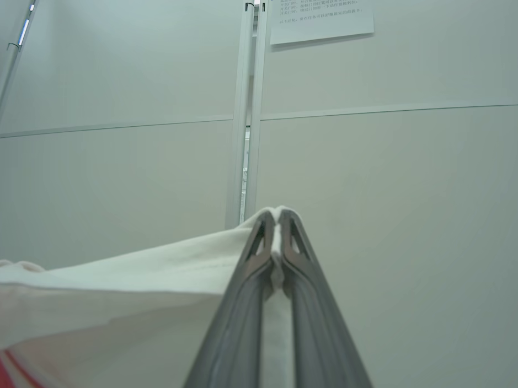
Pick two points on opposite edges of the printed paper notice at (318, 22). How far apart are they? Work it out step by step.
Real span: about 24.6 cm
Edge pixels: (270, 22), (373, 22)
Apparent span = 373 - 270 = 103 px
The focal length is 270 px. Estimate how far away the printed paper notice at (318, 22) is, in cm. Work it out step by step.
Distance = focal length * real span / apparent span = 270 * 24.6 / 103 = 64.5 cm
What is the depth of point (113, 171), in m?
0.728
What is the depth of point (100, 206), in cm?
71.6
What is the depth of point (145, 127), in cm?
73.2
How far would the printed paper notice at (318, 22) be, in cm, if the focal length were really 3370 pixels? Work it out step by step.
Distance = focal length * real span / apparent span = 3370 * 24.6 / 103 = 804.9 cm
